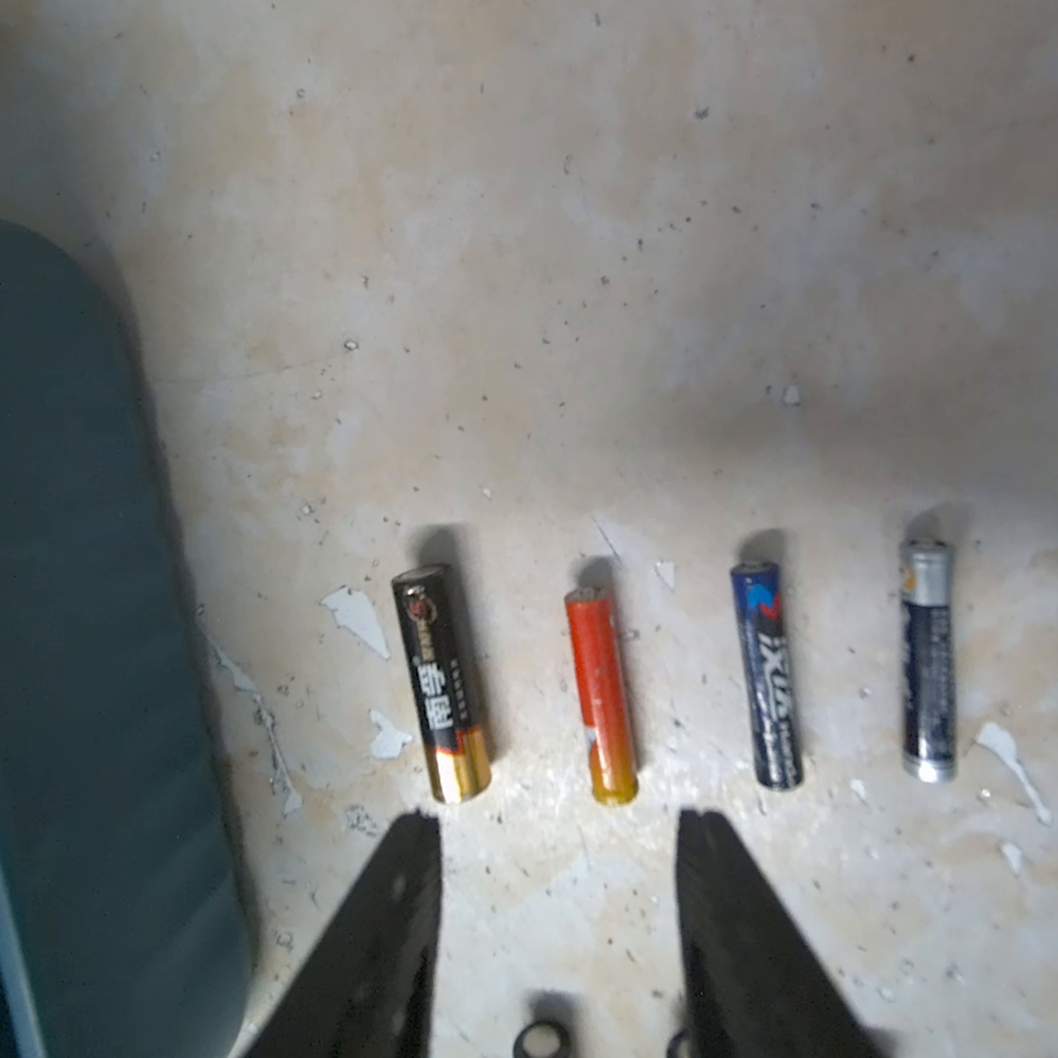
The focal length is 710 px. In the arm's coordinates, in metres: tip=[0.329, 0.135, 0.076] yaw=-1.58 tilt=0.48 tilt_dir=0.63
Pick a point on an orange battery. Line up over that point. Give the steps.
Orange battery: pixel (593, 632)
Spot straight below the gripper: (639, 673)
Offset right in the picture ≈ -0.008 m
Offset up in the picture ≈ 0.010 m
Picture right, in the arm's axes = (cos(yaw), sin(yaw)) = (cos(-1.58), sin(-1.58)) = (-0.009, -1.000)
Picture up, in the arm's axes = (-sin(yaw), cos(yaw)) = (1.000, -0.009)
Move = offset right × picture right + offset up × picture up = -0.008 × (-0.009, -1.000) + 0.010 × (1.000, -0.009) = (0.010, 0.008) m
New position = tip + move = (0.329, 0.135) + (0.010, 0.008) = (0.339, 0.143) m
Length of the move = √(0.010² + 0.008²) = 0.013 m
Lined up before moving (within 0.02 m)? 0.013 < 0.02, so yes
